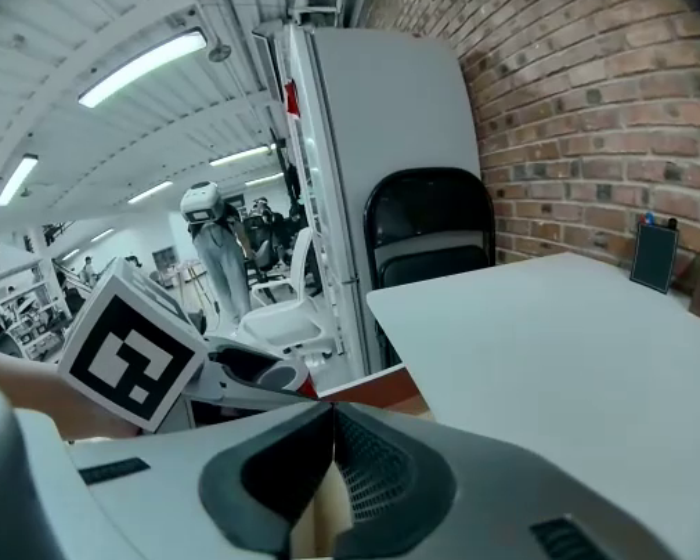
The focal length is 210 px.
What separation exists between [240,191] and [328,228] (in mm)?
4563

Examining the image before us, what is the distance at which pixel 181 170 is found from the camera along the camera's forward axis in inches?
140.99

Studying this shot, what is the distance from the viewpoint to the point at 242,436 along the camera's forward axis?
6.0 cm

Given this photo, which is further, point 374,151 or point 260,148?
point 260,148

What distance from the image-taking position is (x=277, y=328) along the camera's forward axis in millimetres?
1002

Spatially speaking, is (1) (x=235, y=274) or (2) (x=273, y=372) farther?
(1) (x=235, y=274)

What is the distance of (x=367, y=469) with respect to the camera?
6.9cm

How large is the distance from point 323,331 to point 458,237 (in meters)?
0.773

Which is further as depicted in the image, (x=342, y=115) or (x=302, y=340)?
(x=302, y=340)

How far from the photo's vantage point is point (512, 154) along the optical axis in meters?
0.559

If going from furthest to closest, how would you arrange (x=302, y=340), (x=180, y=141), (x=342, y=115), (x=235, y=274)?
1. (x=180, y=141)
2. (x=235, y=274)
3. (x=302, y=340)
4. (x=342, y=115)

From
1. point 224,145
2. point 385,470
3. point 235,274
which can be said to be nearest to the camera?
point 385,470

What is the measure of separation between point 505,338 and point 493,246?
58.3 cm

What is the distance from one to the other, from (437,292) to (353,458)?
320 mm

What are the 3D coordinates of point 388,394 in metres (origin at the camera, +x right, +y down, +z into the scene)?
(0.083, 0.242, 0.405)

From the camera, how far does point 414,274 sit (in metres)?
0.630

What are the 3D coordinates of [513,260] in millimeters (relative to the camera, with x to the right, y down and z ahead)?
(599, -81, 672)

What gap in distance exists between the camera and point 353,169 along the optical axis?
57.2 centimetres

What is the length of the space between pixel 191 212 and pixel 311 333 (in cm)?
146.0

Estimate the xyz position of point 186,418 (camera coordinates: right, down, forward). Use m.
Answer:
(-0.099, 0.082, 0.091)

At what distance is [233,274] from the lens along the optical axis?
1.968 metres

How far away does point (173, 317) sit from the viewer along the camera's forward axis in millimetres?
92

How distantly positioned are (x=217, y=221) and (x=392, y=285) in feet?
5.966
